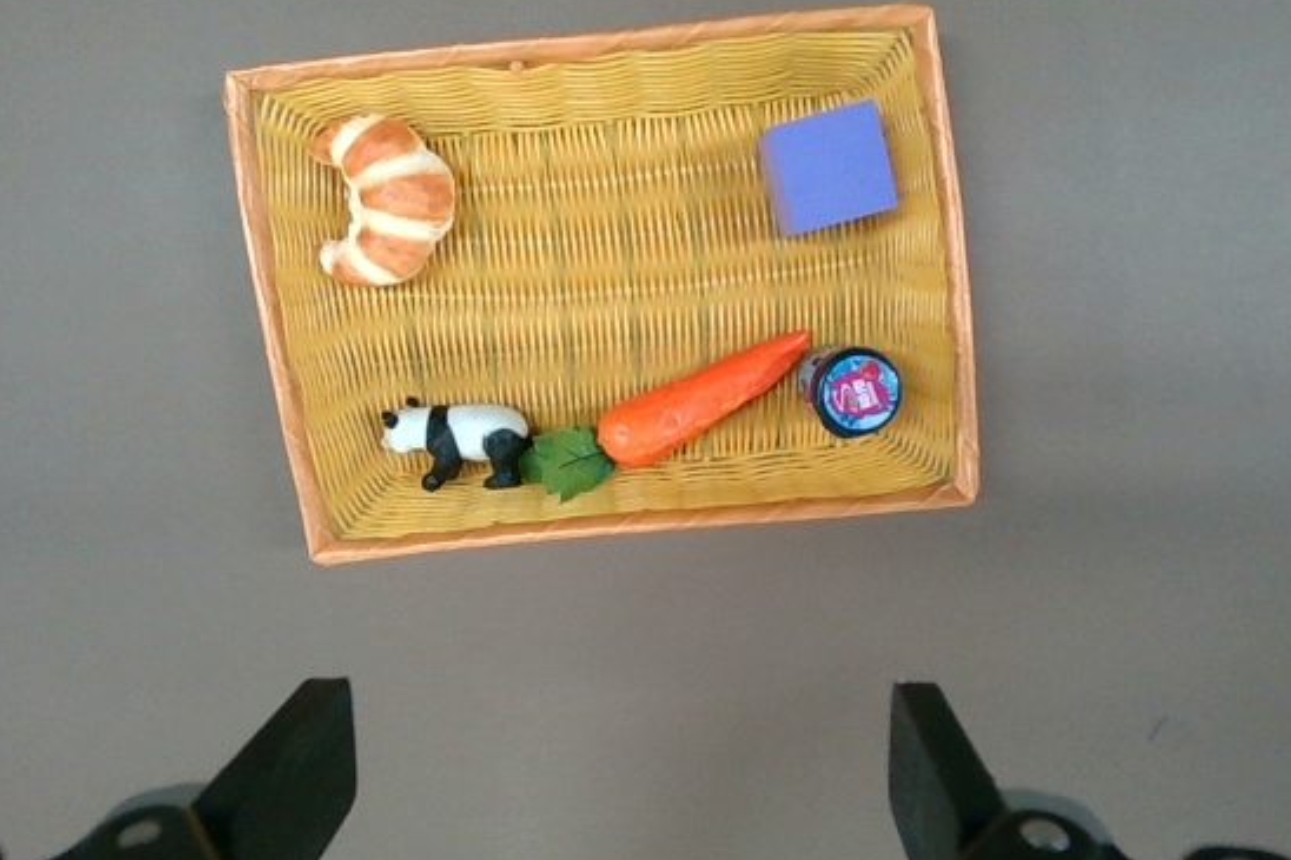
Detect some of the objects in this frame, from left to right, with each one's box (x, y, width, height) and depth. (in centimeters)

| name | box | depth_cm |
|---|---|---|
| yellow wicker basket | [226, 5, 752, 558] | 56.9 |
| toy croissant | [311, 113, 144, 172] | 51.7 |
| panda figurine | [382, 398, 150, 94] | 55.1 |
| orange toy carrot | [521, 330, 289, 170] | 54.9 |
| blue block | [759, 99, 139, 137] | 50.2 |
| small round jar | [799, 346, 103, 92] | 49.6 |

